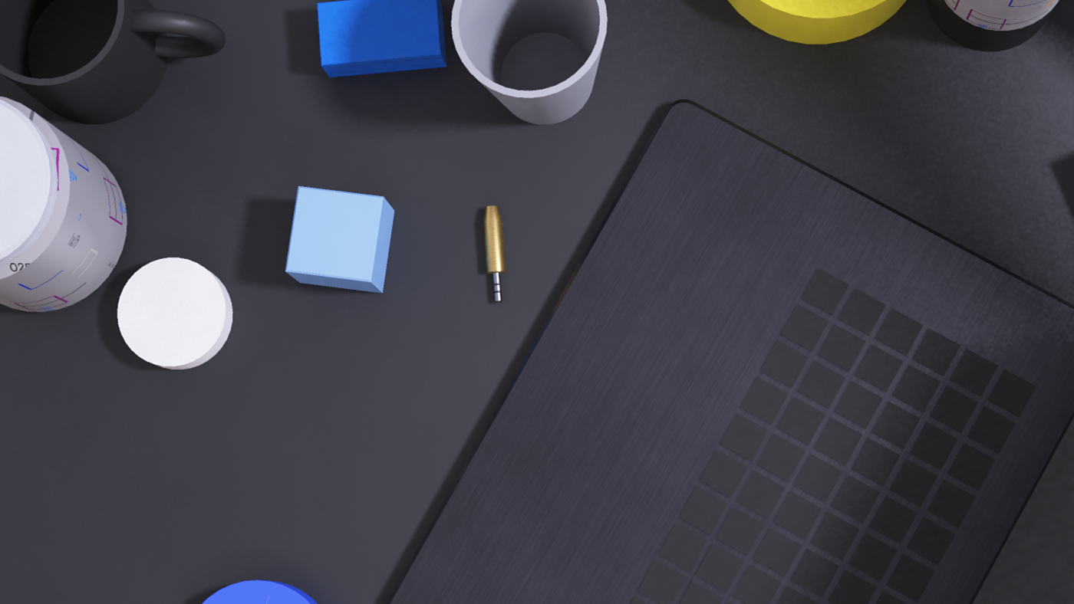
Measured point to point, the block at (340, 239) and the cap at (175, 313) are 8.9 cm apart.
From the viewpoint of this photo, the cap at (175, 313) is 102.6 cm away.
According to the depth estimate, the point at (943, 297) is 100.6 cm from the camera.
